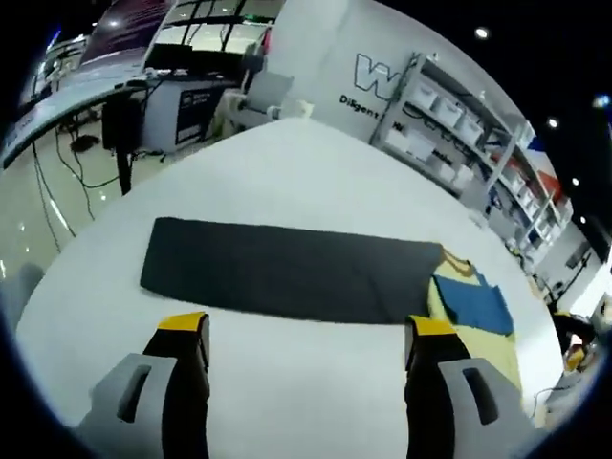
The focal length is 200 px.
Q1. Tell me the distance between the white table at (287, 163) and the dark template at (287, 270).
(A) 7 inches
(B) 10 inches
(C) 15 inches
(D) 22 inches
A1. B

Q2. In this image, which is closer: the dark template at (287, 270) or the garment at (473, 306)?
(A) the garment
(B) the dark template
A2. B

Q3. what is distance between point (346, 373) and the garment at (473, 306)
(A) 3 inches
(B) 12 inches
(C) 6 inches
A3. B

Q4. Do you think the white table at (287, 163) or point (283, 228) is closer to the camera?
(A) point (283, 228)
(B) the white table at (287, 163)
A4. A

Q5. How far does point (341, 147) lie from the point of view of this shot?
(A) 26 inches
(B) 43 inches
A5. A

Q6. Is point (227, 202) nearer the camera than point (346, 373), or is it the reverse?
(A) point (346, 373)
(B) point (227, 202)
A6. A

